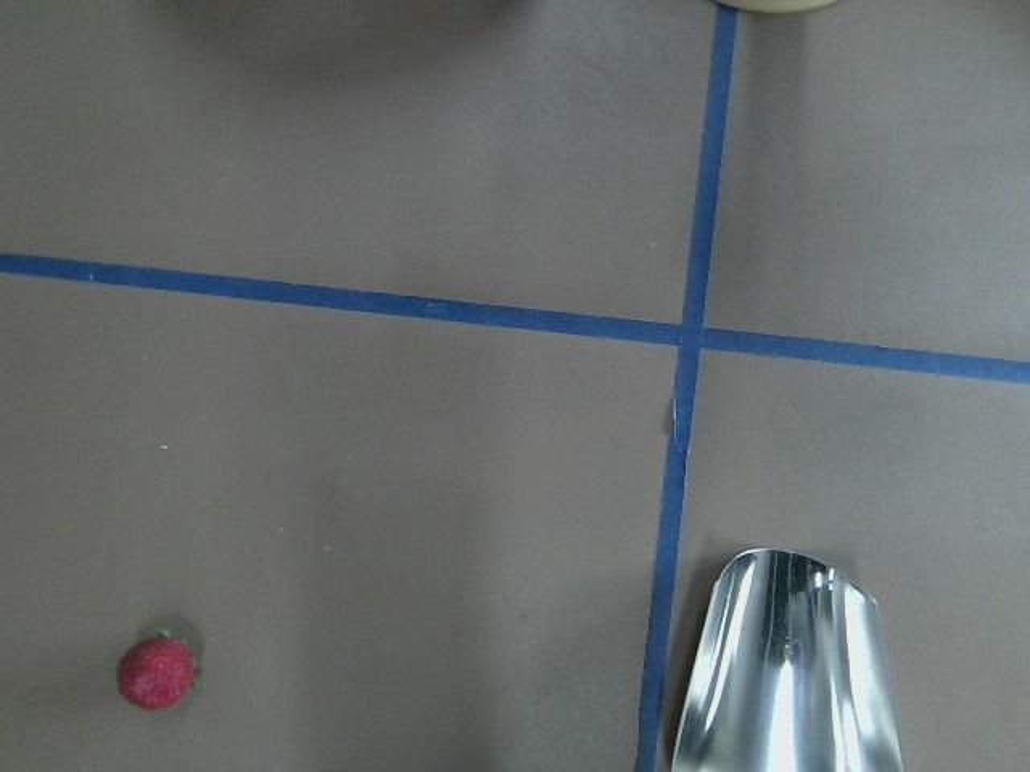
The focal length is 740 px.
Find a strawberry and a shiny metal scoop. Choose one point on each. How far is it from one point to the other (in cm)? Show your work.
Strawberry: at (158, 666), depth ≈ 32.6 cm
Shiny metal scoop: at (789, 695), depth ≈ 32.7 cm
Difference in the image plane ≈ 27.7 cm
Depth difference = 32.7 − 32.6 = 0.1 cm
Straight-line distance = √(difference in the image plane² + depth difference²) = √(27.7² + 0.1²) = 27.7 cm
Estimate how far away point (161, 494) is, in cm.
35.2
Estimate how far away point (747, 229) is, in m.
0.346
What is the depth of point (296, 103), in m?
0.355
